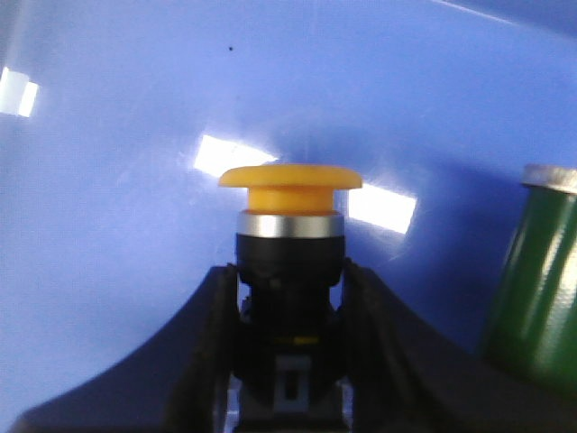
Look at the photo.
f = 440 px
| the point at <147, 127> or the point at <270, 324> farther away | point at <147, 127> |
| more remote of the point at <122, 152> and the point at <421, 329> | point at <122, 152> |
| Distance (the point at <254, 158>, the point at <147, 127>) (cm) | 4 |
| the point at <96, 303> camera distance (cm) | 17 |
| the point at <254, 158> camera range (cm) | 17 |
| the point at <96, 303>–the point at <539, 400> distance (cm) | 15 |
